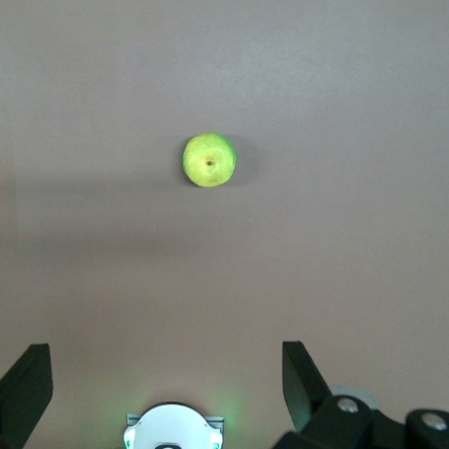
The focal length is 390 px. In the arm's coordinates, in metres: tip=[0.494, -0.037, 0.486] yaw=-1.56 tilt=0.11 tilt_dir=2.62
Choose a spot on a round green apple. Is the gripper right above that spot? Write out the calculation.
Round green apple: at (209, 152)
Going straight down, the gripper lands at: (198, 186)
Error right in the image ≈ 0.016 m
Error up in the image ≈ 0.051 m
Image right, in the arm's axes = (cos(yaw), sin(yaw)) = (cos(-1.56), sin(-1.56)) = (0.011, -1.000)
Image up, in the arm's axes = (-sin(yaw), cos(yaw)) = (1.000, 0.011)
Move = error right × image right + error up × image up = 0.016 × (0.011, -1.000) + 0.051 × (1.000, 0.011) = (0.051, -0.015) m
New position = tip + move = (0.494, -0.037) + (0.051, -0.015) = (0.545, -0.052) m
Length of the move = √(0.051² + (-0.015)²) = 0.053 m
Lined up (within 0.02 m)? 0.053 ≥ 0.02, so no
